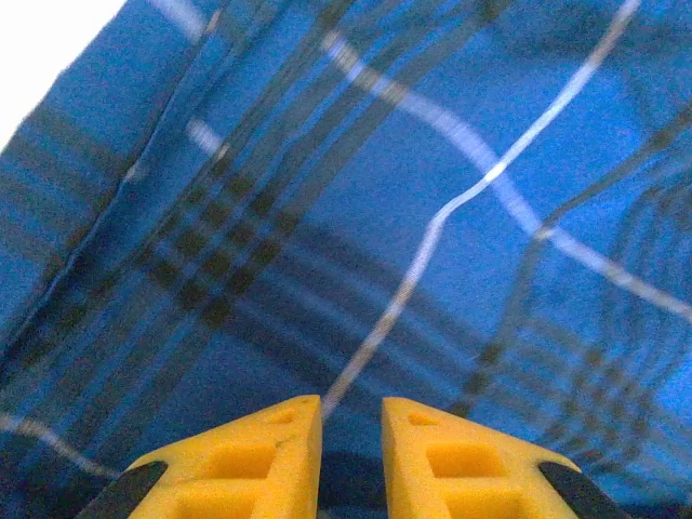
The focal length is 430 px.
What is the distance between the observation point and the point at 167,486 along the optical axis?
0.191 ft

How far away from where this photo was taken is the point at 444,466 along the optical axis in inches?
2.85

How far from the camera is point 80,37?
12.1 centimetres

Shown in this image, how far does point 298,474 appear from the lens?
0.200 ft

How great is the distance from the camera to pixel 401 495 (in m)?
0.07

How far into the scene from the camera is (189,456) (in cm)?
6.6

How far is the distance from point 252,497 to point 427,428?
32mm

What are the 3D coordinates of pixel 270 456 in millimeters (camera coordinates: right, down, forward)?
(-12, 32, 71)

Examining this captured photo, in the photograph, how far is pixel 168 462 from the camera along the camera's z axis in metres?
0.06

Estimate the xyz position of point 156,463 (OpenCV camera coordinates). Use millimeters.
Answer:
(-28, 30, 64)

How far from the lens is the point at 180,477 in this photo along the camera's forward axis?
0.198ft

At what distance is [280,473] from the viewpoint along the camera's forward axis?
6.2 centimetres

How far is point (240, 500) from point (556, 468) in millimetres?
46

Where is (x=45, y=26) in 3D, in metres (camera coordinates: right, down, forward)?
(-0.083, -0.066, 0.119)
